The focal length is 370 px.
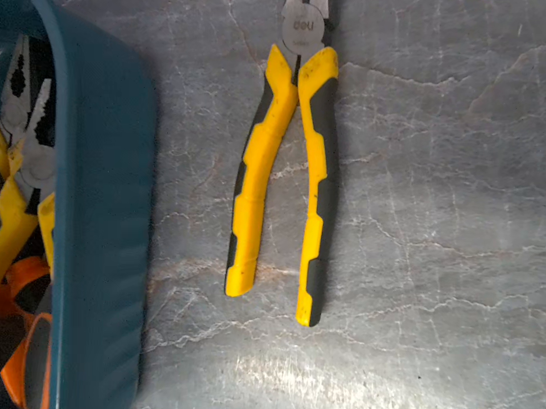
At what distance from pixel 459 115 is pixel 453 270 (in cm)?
6.7

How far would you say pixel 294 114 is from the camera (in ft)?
0.64

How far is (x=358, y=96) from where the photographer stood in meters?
0.18

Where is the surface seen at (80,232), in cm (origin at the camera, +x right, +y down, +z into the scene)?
(-8.3, 1.2, 18.3)

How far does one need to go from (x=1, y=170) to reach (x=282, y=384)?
0.682 feet

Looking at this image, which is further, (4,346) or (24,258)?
(24,258)

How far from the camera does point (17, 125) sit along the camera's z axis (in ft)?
0.84

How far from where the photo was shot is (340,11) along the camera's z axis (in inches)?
7.24

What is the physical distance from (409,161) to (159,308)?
0.17m

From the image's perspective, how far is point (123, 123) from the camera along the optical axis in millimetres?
201

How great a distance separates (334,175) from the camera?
174mm

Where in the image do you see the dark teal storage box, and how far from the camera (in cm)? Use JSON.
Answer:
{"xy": [101, 190], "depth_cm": 19.3}

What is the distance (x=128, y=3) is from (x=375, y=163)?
16.8cm

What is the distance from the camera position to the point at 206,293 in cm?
22.4

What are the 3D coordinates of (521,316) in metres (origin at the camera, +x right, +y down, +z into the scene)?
(0.114, 0.048, 0.152)

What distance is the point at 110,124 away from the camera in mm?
193

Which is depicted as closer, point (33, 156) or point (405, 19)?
point (405, 19)

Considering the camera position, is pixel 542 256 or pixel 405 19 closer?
pixel 542 256
